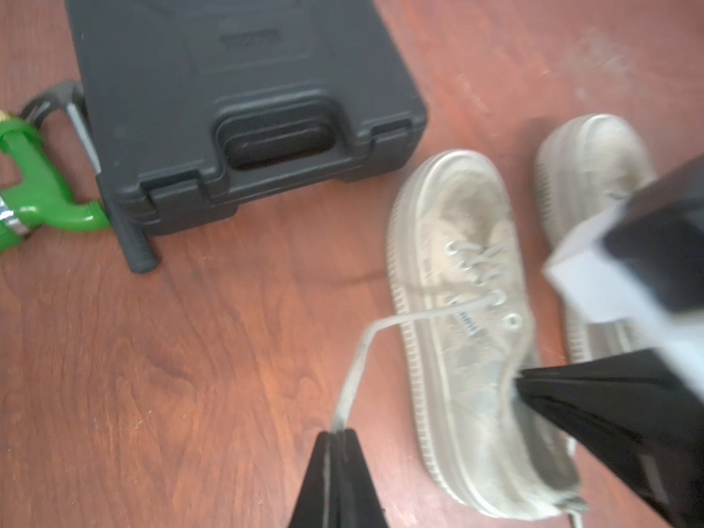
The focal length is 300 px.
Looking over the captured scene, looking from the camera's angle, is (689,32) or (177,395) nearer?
(177,395)

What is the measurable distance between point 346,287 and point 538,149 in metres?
0.26

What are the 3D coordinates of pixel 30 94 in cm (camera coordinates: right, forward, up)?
(-28.0, 24.8, 13.8)

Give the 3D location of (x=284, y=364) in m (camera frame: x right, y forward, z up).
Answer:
(-0.052, 0.221, -0.072)

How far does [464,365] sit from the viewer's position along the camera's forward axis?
7.85 inches

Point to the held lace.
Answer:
(356,371)

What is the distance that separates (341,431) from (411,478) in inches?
6.47

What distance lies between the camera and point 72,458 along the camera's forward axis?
18.2cm

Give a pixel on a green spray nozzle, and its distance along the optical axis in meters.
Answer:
(14, 202), 0.191 meters

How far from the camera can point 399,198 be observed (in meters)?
0.26

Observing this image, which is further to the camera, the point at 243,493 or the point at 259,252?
the point at 259,252

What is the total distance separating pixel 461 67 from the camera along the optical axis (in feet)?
1.14

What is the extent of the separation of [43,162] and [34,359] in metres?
0.14

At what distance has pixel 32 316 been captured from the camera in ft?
0.66

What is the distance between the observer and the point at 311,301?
23.9 centimetres

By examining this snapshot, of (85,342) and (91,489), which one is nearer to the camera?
(91,489)

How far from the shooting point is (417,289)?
221 millimetres

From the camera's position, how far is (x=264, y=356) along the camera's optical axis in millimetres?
220

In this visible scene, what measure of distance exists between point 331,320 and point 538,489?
0.16m
